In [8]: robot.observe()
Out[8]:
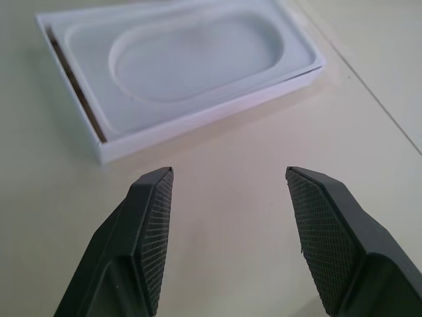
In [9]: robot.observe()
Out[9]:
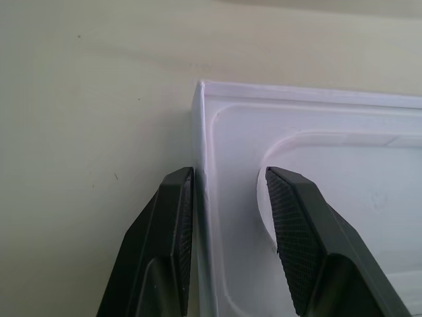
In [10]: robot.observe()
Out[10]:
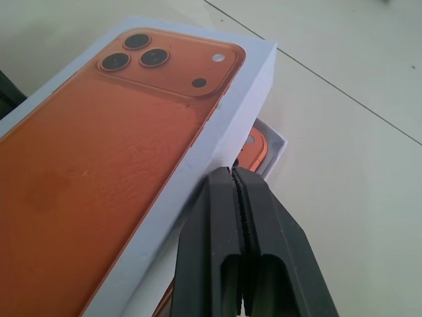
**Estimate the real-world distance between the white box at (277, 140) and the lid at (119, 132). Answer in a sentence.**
A straight line from the white box at (277, 140) to the lid at (119, 132) would be 120 mm long.

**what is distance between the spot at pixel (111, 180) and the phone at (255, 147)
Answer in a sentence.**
Measured in 3D, the distance from the spot at pixel (111, 180) to the phone at (255, 147) is 103 mm.

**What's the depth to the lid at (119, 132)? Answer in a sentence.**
The lid at (119, 132) lies at roughly 100 mm from the camera.

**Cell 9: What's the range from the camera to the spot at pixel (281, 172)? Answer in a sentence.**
The spot at pixel (281, 172) sits 86 mm from the camera.

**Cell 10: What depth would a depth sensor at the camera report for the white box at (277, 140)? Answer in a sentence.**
The range from the camera to the white box at (277, 140) is 187 mm.

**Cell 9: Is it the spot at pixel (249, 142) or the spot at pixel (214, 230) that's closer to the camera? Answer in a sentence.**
From the camera's viewpoint, the closer of the spot at pixel (249, 142) and the spot at pixel (214, 230) is the spot at pixel (214, 230).

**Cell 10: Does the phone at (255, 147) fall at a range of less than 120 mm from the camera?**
no

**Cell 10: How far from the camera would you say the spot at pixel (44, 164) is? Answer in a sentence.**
From the lens, the spot at pixel (44, 164) is about 95 mm away.

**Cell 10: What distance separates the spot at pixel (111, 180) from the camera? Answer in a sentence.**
The spot at pixel (111, 180) appears at a camera distance of 89 mm.

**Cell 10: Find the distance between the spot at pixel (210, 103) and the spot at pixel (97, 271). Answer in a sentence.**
The actual distance between the spot at pixel (210, 103) and the spot at pixel (97, 271) is close to 70 mm.

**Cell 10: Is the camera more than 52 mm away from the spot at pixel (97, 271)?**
yes

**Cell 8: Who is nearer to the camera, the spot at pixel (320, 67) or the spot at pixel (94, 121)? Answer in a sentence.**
Of the spot at pixel (94, 121) and the spot at pixel (320, 67), the one nearer the lens is the spot at pixel (94, 121).

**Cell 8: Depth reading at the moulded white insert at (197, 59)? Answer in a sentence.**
Seen from the camera, the moulded white insert at (197, 59) lies at a depth of 204 mm.

